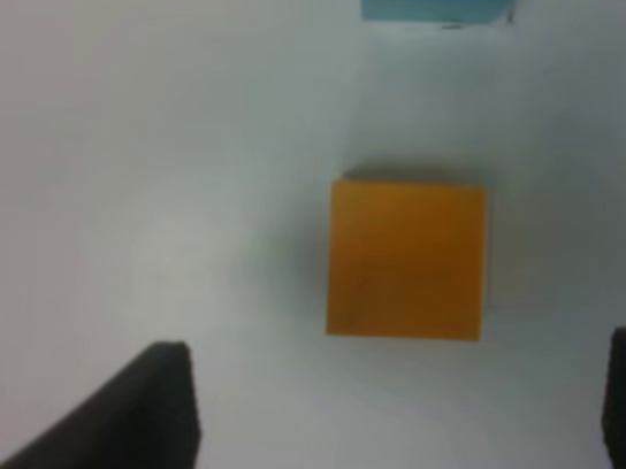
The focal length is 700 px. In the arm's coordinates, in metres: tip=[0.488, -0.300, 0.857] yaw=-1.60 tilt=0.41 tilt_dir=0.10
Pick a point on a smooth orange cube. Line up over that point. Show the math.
Smooth orange cube: pixel (407, 241)
Going straight down, the gripper lands at: (385, 308)
Offset right in the image ≈ 0.006 m
Offset up in the image ≈ 0.017 m
Image right, in the arm's axes = (cos(yaw), sin(yaw)) = (cos(-1.60), sin(-1.60)) = (-0.029, -1.000)
Image up, in the arm's axes = (-sin(yaw), cos(yaw)) = (1.000, -0.029)
Move = offset right · image right + offset up · image up = 0.006 · (-0.029, -1.000) + 0.017 · (1.000, -0.029) = (0.017, -0.006) m
New position = tip + move = (0.488, -0.300) + (0.017, -0.006) = (0.505, -0.306) m
Distance to move = √(0.017² + (-0.006)²) = 0.018 m
Lined up to begin with (within 0.02 m)? 0.018 < 0.02, so yes
